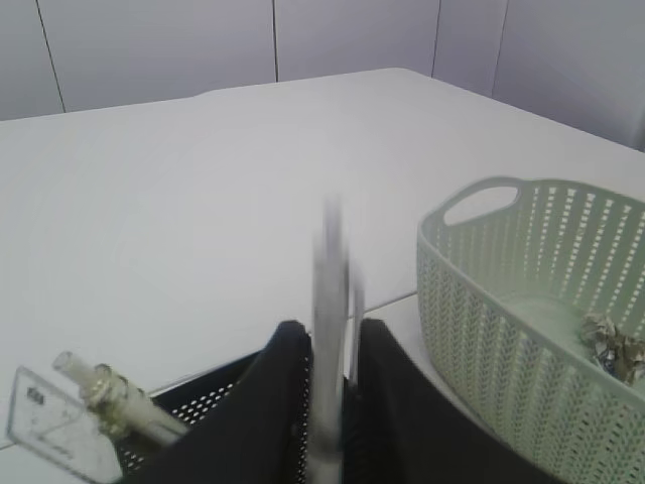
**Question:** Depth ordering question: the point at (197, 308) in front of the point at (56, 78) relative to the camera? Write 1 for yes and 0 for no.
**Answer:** 1

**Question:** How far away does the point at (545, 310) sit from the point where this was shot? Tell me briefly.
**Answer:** The depth of the point at (545, 310) is 0.357 metres.

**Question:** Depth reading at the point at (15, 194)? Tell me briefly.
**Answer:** The point at (15, 194) is at a depth of 0.515 metres.

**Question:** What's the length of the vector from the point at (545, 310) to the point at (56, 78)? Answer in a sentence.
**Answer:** distance from the point at (545, 310) to the point at (56, 78) is roughly 0.831 metres

